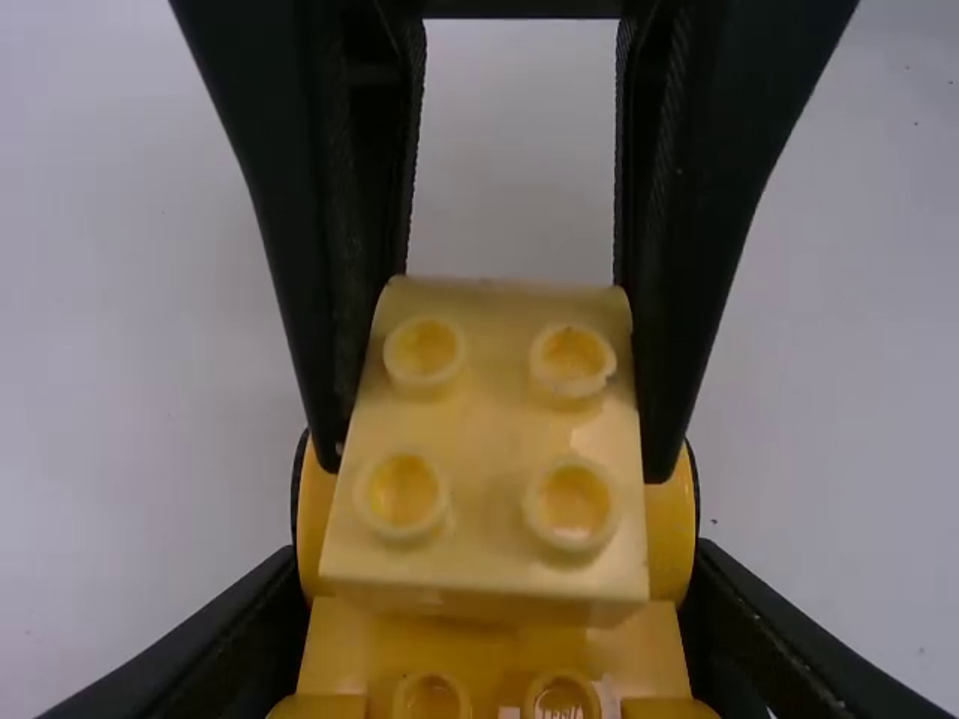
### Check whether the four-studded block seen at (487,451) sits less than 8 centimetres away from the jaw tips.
yes

